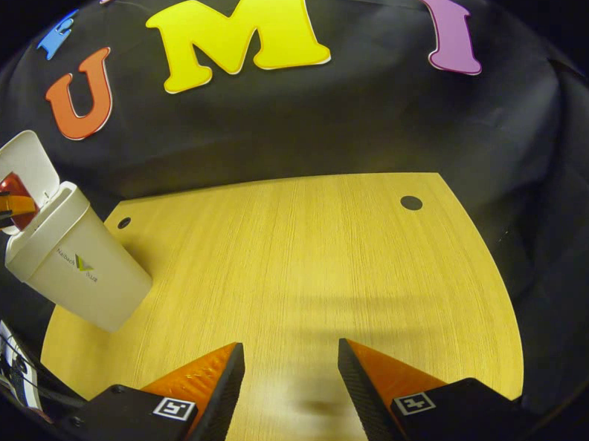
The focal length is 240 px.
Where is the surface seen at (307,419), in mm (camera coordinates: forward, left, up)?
(218, -21, -307)

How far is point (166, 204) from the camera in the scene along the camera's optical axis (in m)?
0.656

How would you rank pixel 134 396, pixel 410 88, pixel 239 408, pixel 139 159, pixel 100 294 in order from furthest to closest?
pixel 139 159 → pixel 410 88 → pixel 100 294 → pixel 239 408 → pixel 134 396

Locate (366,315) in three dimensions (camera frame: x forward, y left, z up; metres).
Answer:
(0.336, -0.114, -0.166)

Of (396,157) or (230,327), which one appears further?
(396,157)

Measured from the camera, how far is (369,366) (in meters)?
0.102

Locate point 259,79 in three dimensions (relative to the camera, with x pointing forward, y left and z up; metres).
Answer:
(0.417, 0.069, 0.338)

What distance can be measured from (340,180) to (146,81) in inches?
22.83

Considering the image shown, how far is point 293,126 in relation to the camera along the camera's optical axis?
513 mm

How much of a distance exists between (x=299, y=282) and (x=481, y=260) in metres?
0.376

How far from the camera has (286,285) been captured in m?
0.401

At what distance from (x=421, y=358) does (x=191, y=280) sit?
0.443 metres

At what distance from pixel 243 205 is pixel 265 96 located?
0.305 meters

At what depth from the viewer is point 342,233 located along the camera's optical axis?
479 millimetres

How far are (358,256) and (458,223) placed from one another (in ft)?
0.873

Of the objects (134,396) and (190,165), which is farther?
(190,165)

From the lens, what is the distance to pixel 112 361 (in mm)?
294

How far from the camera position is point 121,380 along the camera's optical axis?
26.2 cm

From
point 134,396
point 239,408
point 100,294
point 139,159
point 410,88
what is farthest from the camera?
point 139,159

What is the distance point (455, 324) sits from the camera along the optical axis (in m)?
0.289

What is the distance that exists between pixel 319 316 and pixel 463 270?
29.2 centimetres

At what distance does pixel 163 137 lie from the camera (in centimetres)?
51.7

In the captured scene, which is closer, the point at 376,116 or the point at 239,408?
the point at 239,408
